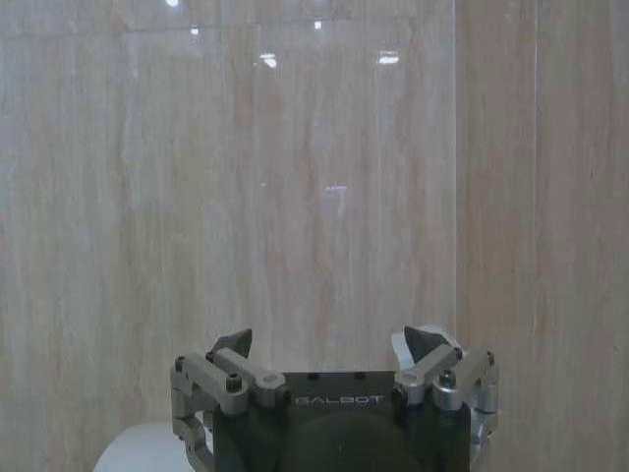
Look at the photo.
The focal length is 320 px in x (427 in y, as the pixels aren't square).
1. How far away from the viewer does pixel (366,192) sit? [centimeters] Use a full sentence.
From where the picture was taken, pixel (366,192) is about 66.5 centimeters away.
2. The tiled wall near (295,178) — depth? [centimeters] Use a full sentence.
Seen from the camera, the tiled wall near (295,178) lies at a depth of 66.7 centimeters.
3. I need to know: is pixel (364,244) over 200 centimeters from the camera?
nope
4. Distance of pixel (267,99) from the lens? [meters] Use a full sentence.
The camera is separated from pixel (267,99) by 0.659 meters.
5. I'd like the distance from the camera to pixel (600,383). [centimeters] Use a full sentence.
The z-distance from the camera to pixel (600,383) is 32.6 centimeters.
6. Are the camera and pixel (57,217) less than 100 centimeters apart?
yep
